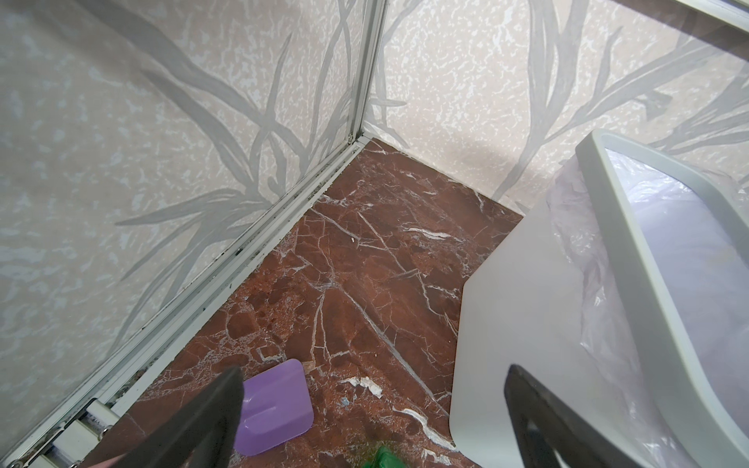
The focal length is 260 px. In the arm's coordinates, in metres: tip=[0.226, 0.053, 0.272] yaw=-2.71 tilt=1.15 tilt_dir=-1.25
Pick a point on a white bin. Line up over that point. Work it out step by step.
White bin: pixel (521, 314)
Going straight down, the gripper lands at: (313, 434)
Error right in the picture ≈ 0.186 m
Error up in the picture ≈ 0.085 m
Picture right, in the arm's axes = (cos(yaw), sin(yaw)) = (cos(-2.71), sin(-2.71)) = (-0.908, -0.418)
Picture up, in the arm's axes = (-sin(yaw), cos(yaw)) = (0.418, -0.908)
Move = error right × picture right + error up × picture up = 0.186 × (-0.908, -0.418) + 0.085 × (0.418, -0.908) = (-0.133, -0.155) m
Goal = tip + move = (0.226, 0.053) + (-0.133, -0.155) = (0.093, -0.102) m
Length of the move = √((-0.133)² + (-0.155)²) = 0.204 m
Already lined up (within 0.02 m)? 0.204 ≥ 0.02, so no
